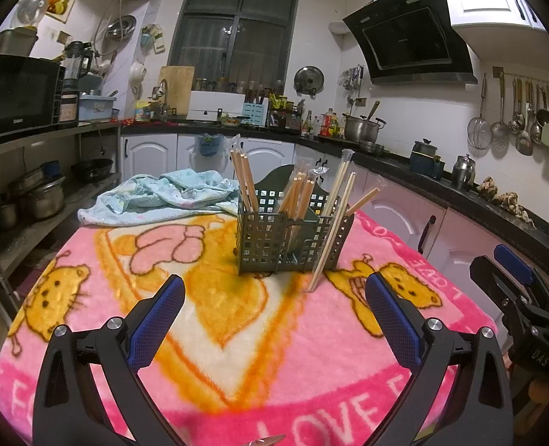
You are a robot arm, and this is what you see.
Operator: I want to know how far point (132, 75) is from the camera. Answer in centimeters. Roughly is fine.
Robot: 121 cm
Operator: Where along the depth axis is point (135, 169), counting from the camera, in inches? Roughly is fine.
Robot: 51 in
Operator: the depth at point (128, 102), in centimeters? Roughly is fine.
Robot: 134 cm
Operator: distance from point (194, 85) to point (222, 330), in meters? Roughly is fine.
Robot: 2.08 m
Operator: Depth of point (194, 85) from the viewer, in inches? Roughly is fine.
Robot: 65 in
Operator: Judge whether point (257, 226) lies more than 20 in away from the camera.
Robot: nope
